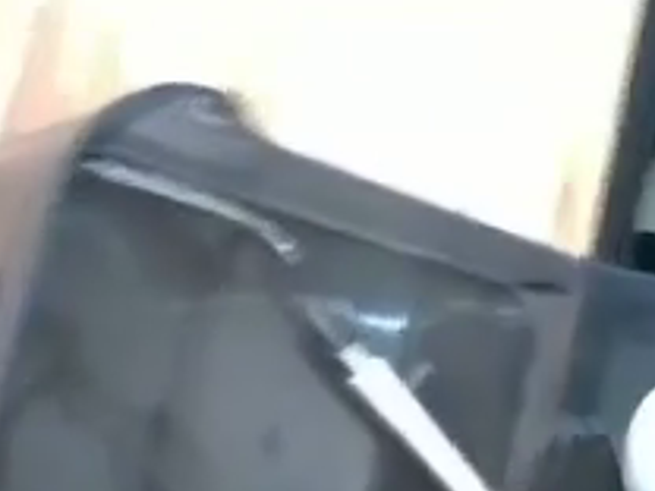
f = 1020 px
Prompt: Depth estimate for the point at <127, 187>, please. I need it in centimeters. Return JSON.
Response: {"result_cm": 26.1}

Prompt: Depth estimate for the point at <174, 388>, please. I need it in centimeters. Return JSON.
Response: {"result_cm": 27.1}

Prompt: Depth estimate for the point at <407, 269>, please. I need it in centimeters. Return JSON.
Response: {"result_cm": 30.5}

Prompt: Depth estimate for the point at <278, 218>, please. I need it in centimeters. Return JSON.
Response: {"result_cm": 28.2}

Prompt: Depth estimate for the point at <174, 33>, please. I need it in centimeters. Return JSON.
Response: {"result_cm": 26.4}

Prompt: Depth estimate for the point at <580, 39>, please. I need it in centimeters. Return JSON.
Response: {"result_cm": 33.3}

